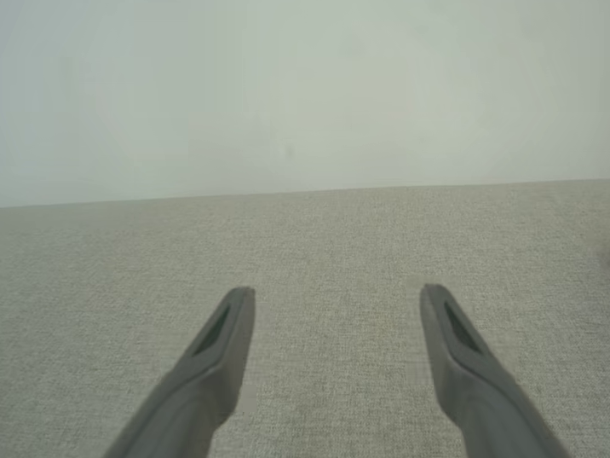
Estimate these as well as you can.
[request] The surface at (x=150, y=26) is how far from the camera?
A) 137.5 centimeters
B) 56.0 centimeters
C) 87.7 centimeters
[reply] B)
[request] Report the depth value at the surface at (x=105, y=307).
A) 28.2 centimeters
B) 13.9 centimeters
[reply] A)
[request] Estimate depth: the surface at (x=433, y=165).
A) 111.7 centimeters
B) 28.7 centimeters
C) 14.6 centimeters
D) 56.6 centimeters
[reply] D)
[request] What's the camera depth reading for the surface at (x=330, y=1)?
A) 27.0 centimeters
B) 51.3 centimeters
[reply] B)
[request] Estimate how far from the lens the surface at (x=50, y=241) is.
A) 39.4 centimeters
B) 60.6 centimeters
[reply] A)
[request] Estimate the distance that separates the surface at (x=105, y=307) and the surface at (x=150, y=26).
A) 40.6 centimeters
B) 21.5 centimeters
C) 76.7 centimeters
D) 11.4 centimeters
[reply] A)
